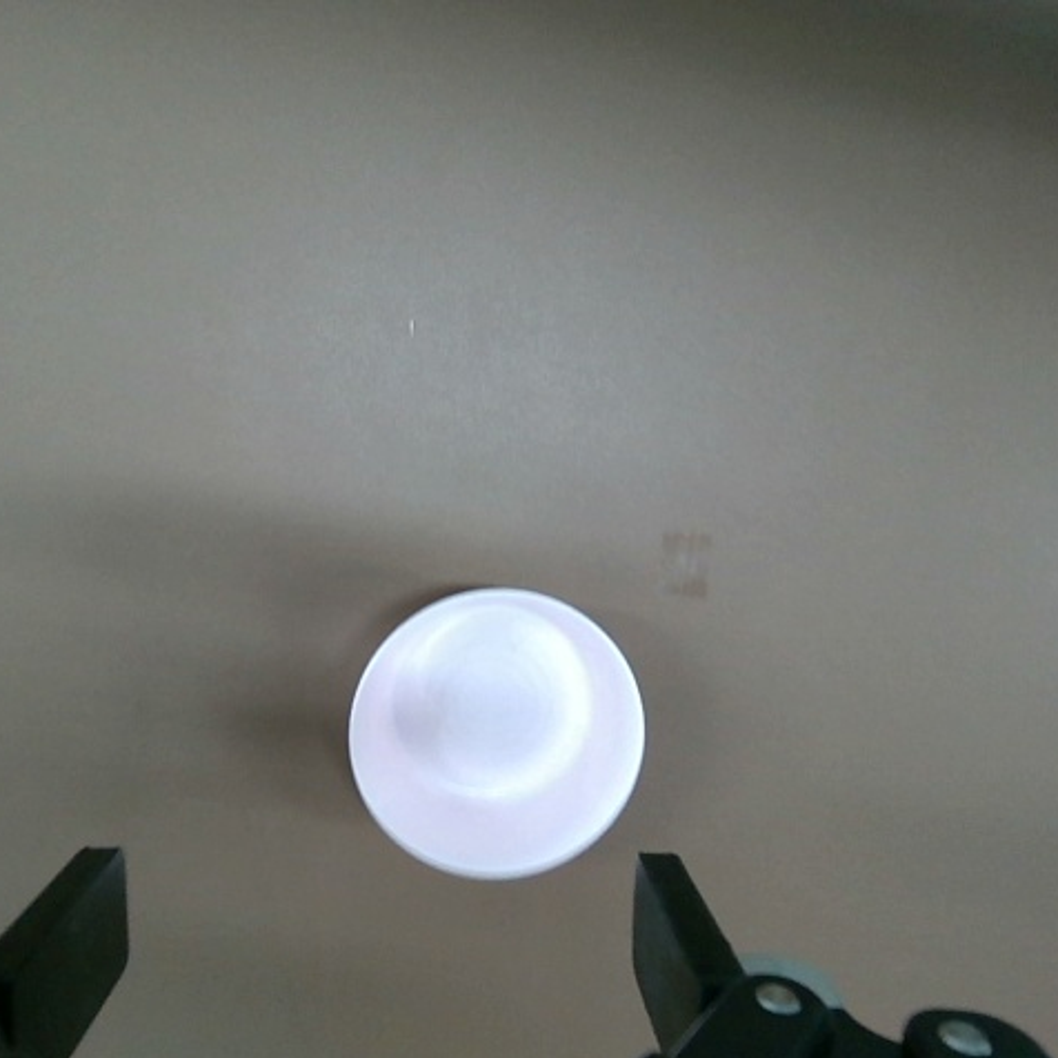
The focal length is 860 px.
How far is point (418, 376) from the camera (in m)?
0.376
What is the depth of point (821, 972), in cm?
41.7
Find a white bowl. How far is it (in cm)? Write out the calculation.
Location: (498, 710)
Edge pixels: (350, 733), (643, 733)
Apparent span = 643 - 350 = 293 px
Physical span ~ 12.7 cm
Distance from the camera = focal length * physical span / apparent span = 860 * 12.7 / 293 = 37.3 cm
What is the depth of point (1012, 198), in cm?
37.5
